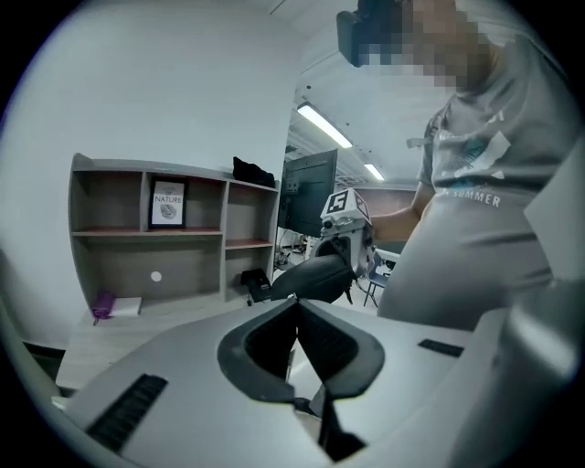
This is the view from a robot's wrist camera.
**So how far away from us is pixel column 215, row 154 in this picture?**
55.3 cm

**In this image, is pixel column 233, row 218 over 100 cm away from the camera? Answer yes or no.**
no

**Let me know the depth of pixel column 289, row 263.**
154.7 cm

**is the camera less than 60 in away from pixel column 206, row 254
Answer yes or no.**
yes

